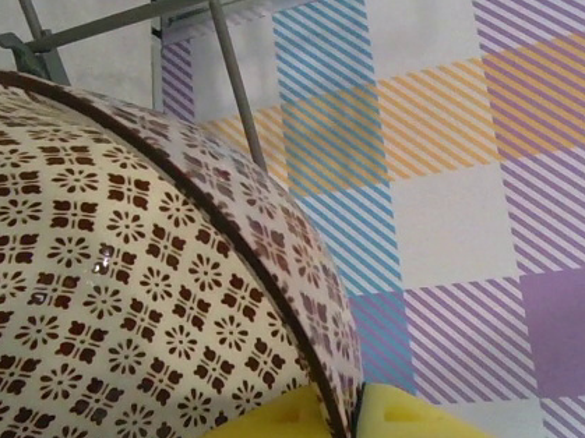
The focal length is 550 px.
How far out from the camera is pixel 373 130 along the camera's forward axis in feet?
1.485

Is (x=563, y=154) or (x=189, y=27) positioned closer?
(x=563, y=154)

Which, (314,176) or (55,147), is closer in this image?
(55,147)

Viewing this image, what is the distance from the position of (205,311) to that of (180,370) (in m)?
0.017

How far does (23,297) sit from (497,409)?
34.8 cm

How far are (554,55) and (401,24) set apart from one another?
126mm

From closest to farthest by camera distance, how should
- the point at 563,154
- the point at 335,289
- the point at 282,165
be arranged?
the point at 335,289 < the point at 563,154 < the point at 282,165

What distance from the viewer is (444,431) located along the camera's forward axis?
0.073 m

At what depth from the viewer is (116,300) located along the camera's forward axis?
14.7 cm

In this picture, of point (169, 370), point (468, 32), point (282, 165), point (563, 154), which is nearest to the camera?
point (169, 370)

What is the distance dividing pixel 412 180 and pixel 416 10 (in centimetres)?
14.5

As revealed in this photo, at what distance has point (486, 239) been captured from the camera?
0.406 m

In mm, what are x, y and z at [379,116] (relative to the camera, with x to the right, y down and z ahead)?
(73, -85, 452)

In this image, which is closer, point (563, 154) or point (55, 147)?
point (55, 147)

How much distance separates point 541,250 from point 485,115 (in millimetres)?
113

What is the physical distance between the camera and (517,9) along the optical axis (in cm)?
41.8

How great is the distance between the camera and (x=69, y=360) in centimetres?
14.5

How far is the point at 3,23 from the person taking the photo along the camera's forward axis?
319 millimetres

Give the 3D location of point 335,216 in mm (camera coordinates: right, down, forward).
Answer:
(37, -2, 456)

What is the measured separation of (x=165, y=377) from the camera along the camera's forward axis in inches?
5.70

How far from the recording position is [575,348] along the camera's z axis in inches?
14.66

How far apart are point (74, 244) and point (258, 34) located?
40.7cm

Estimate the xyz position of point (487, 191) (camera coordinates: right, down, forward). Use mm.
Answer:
(150, -21, 410)
